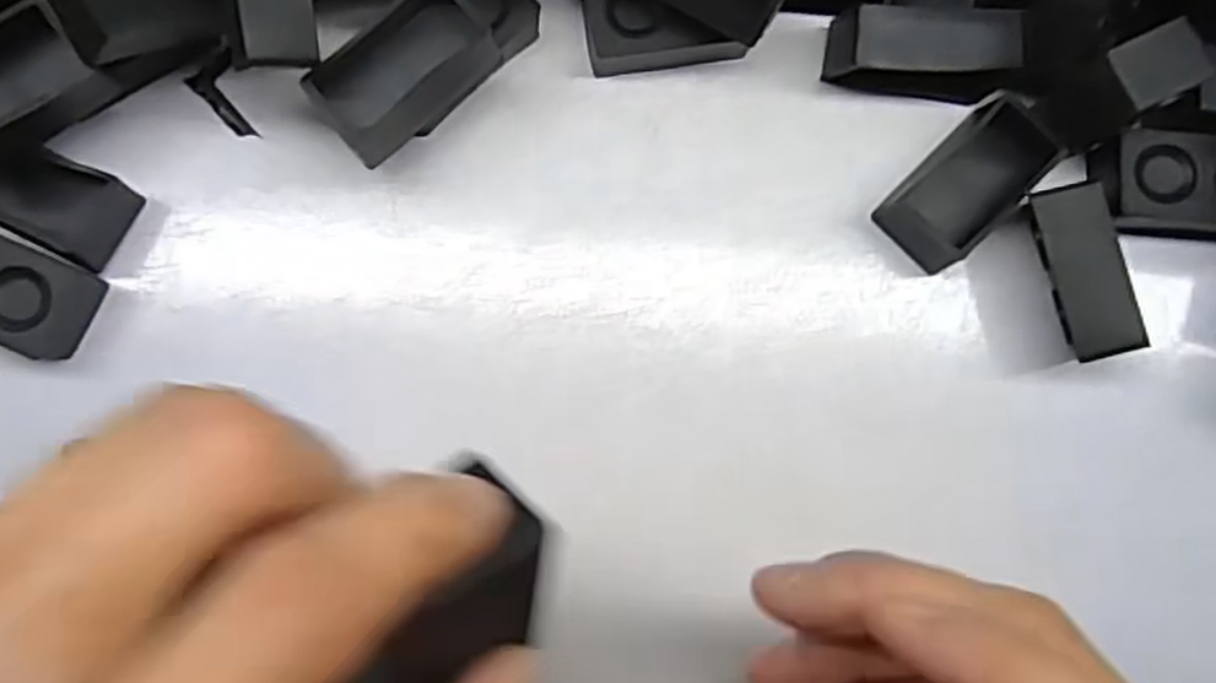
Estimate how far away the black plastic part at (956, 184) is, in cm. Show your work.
Endpoints: (1040, 113), (901, 251)
True span ≈ 5.0 cm
Span in pixels = √((1040 - 901)² + (251 - 113)²) = 196 px
Focal length ≈ 920 px
Depth = focal length × true span / span in pixels = 920 × 5.0 / 196 = 23.5 cm
